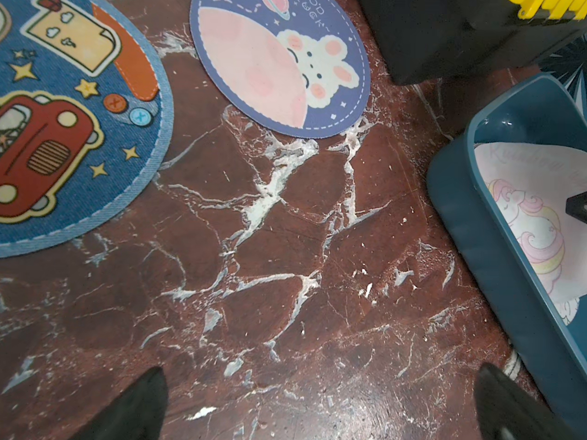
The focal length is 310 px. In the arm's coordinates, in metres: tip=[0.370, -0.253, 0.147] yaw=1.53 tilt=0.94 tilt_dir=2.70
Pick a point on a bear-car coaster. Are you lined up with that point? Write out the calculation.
Bear-car coaster: at (7, 102)
Where the gripper would land if it went straight down: (227, 351)
Error right in the image ≈ -0.141 m
Error up in the image ≈ 0.128 m
Image right, in the arm's axes = (cos(yaw), sin(yaw)) = (cos(1.53), sin(1.53)) = (0.041, 0.999)
Image up, in the arm's axes = (-sin(yaw), cos(yaw)) = (-0.999, 0.041)
Move = error right · image right + error up · image up = -0.141 · (0.041, 0.999) + 0.128 · (-0.999, 0.041) = (-0.134, -0.136) m
Goal = tip + move = (0.370, -0.253) + (-0.134, -0.136) = (0.236, -0.389) m
Distance to move = √((-0.134)² + (-0.136)²) = 0.191 m
Lined up (within 0.02 m)? 0.191 ≥ 0.02, so no
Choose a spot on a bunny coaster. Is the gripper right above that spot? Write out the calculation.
Bunny coaster: at (281, 49)
Where the gripper would land if it went straight down: (227, 351)
Error right in the image ≈ 0.022 m
Error up in the image ≈ 0.237 m
Image right, in the arm's axes = (cos(yaw), sin(yaw)) = (cos(1.53), sin(1.53)) = (0.041, 0.999)
Image up, in the arm's axes = (-sin(yaw), cos(yaw)) = (-0.999, 0.041)
Move = error right · image right + error up · image up = 0.022 · (0.041, 0.999) + 0.237 · (-0.999, 0.041) = (-0.236, 0.032) m
Goal = tip + move = (0.370, -0.253) + (-0.236, 0.032) = (0.134, -0.221) m
Distance to move = √((-0.236)² + 0.032²) = 0.238 m
Lined up (within 0.02 m)? 0.238 ≥ 0.02, so no
